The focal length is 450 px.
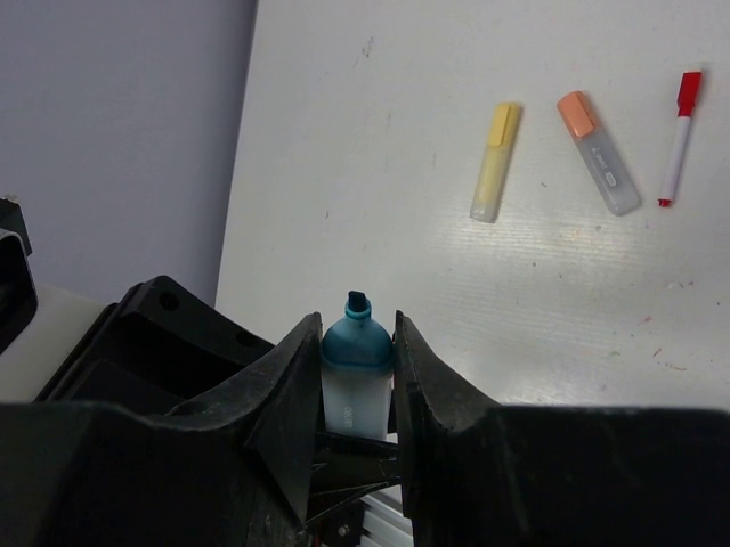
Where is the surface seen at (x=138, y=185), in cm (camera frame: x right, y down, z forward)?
(-34.7, -12.7, 65.5)

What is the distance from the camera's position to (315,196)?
1.984ft

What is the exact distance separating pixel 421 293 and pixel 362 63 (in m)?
0.30

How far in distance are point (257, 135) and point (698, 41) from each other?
1.814 feet

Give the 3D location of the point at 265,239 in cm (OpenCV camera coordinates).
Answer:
(-16.1, -4.7, 66.2)

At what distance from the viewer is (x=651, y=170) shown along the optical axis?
369 millimetres

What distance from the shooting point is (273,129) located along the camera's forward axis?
2.186ft

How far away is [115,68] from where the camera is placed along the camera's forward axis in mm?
611

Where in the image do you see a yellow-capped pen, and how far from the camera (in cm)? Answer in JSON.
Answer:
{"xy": [496, 160], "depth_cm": 44.4}

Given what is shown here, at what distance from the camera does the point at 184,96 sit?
27.17 inches

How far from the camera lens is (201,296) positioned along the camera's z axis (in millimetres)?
757

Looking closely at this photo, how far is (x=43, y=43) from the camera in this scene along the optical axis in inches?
21.49

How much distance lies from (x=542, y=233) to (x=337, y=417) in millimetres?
328

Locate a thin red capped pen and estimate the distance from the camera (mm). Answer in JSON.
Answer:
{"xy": [679, 139], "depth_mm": 353}

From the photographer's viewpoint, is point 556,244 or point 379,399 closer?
point 379,399

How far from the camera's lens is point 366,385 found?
0.14 metres

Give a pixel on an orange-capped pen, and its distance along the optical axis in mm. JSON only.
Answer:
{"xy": [599, 168], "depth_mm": 382}

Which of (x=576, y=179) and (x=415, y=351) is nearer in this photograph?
(x=415, y=351)

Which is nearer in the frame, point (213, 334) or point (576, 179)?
point (213, 334)

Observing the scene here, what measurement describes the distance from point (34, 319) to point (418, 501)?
0.15 m
